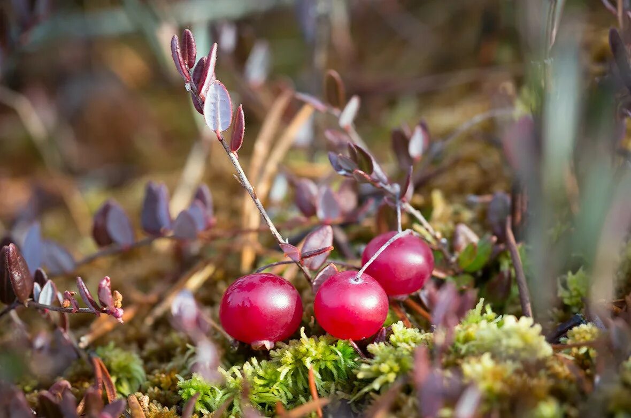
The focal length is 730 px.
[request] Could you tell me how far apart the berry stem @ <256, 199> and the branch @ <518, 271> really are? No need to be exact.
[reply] 4 centimetres.
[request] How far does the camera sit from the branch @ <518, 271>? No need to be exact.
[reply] 11 centimetres.
